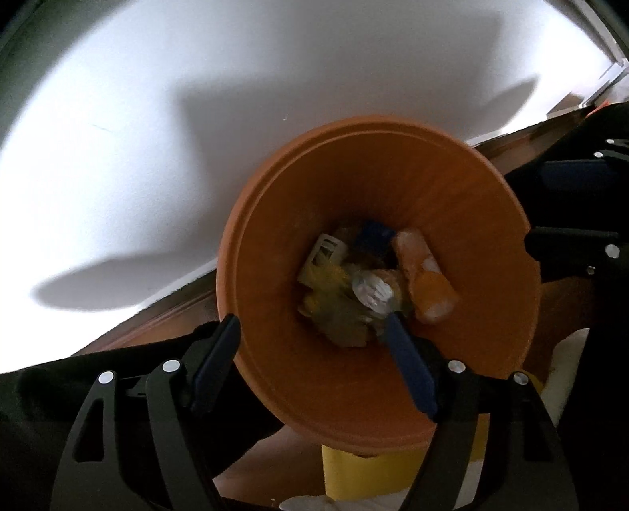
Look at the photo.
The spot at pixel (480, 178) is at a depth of 15.2 cm.
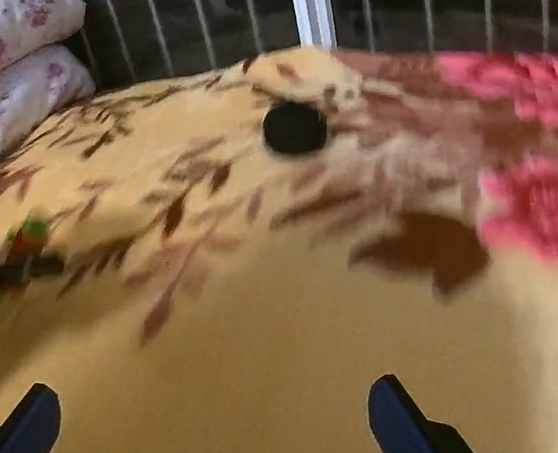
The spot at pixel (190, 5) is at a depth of 76.2 cm.
